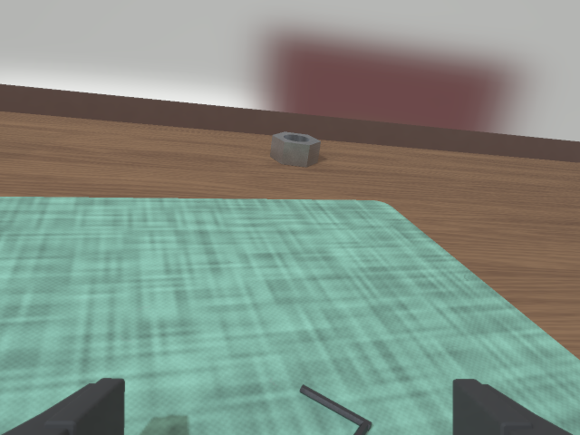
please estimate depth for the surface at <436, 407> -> Roughly 17.5 centimetres.
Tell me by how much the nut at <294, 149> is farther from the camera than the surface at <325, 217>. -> Roughly 9.5 centimetres.
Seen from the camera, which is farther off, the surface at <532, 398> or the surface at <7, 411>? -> The surface at <532, 398>.
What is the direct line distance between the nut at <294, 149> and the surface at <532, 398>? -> Roughly 28.2 centimetres.
